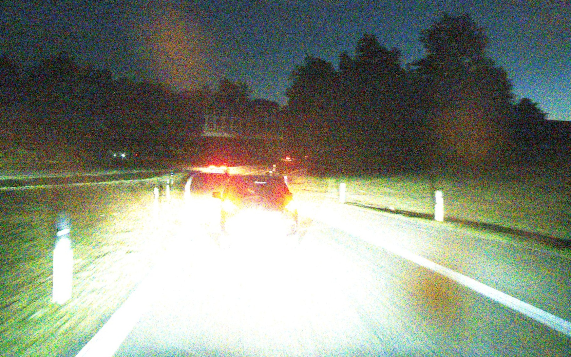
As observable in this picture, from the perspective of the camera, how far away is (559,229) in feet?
57.3

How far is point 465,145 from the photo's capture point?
153 ft

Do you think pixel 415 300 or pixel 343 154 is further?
pixel 343 154

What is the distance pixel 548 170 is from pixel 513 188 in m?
4.59

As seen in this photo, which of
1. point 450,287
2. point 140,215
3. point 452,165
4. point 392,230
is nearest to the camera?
point 450,287

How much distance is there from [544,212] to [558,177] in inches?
380

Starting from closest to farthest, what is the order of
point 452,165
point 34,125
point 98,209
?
1. point 98,209
2. point 452,165
3. point 34,125

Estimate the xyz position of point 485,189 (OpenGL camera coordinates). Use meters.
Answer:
(11.42, -0.59, -31.06)

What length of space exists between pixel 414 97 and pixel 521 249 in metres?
39.2

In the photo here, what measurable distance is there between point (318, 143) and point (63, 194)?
2737 cm

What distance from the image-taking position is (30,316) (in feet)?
20.1

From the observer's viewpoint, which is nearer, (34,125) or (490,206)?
(490,206)

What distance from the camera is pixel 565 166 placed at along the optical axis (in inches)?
1277

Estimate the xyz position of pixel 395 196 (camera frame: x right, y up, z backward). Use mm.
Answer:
(6617, -1020, -32958)

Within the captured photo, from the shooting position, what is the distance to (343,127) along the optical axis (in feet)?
156

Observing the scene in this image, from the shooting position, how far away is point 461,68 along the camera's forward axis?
171ft

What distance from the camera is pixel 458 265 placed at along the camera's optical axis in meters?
9.18

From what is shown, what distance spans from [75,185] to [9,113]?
4763 centimetres

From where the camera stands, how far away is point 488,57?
54.1 metres

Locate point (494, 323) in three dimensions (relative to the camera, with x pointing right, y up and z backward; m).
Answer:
(2.18, -1.44, -5.69)

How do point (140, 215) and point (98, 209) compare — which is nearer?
point (140, 215)

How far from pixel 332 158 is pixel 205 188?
16455mm

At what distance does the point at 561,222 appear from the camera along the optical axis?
18.4 metres
